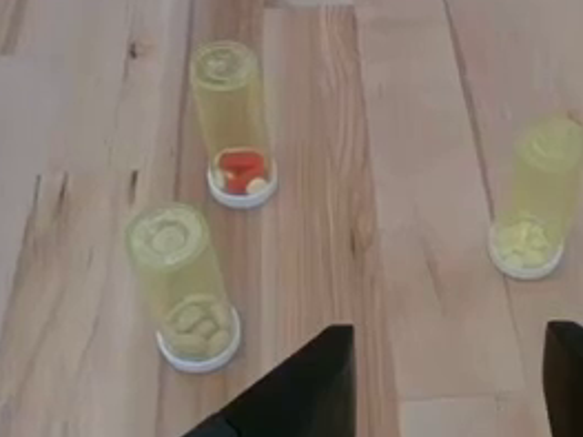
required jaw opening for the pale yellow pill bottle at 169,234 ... 0.9 inches.
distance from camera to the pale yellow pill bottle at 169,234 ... 7.7 inches.
